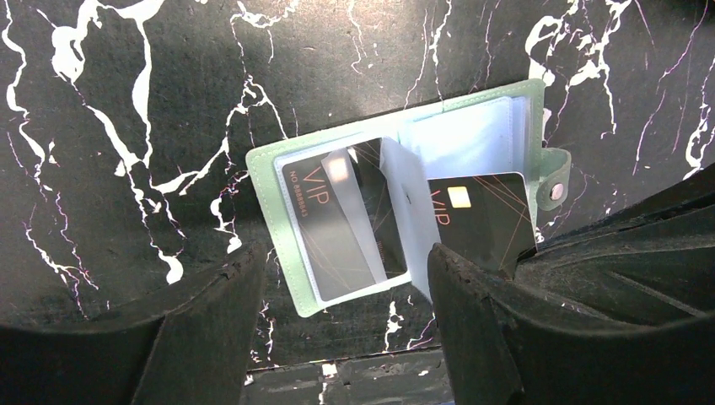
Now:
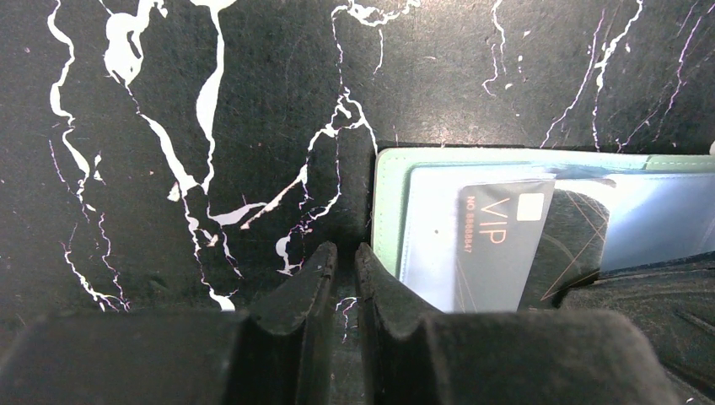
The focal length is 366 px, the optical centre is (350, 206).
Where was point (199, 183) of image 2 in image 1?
[140, 159]
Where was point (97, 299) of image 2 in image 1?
[58, 271]
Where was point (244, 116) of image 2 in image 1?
[172, 101]
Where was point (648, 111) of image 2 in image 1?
[474, 78]
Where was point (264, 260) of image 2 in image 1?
[202, 220]
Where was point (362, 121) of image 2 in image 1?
[265, 99]
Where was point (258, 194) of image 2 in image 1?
[190, 164]
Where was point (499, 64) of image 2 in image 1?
[360, 50]
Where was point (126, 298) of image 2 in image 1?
[85, 267]
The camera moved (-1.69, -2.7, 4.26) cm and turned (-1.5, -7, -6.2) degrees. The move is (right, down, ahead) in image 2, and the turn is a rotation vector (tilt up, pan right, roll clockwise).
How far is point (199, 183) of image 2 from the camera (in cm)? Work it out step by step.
Match in image 1: (140, 159)
Lens distortion: small
With the camera's turn undone = (140, 159) rotated by (1.5, 7, 6.2) degrees = (201, 133)
Parallax in y = 133 − 183 = -50 px
Pixels from centre = 133 − 206 = -73 px
Depth = (focal length × move down − pixels from centre × move ahead) / parallax = (366 × (-2.7) − (-73) × 4.26) / (-50) = (-988.2 − (-310.98)) / (-50) = -677.22 / (-50) = 13.5 cm
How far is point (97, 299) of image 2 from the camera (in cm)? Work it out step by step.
Match in image 1: (58, 271)
Lens distortion: small
With the camera's turn undone = (58, 271) rotated by (1.5, 7, 6.2) degrees = (121, 229)
Parallax in y = 229 − 299 = -70 px
Pixels from centre = 229 − 206 = 23 px
Depth = (focal length × move down − pixels from centre × move ahead) / parallax = (366 × (-2.7) − 23 × 4.26) / (-70) = (-988.2 − 97.98) / (-70) = -1086.18 / (-70) = 15.5 cm
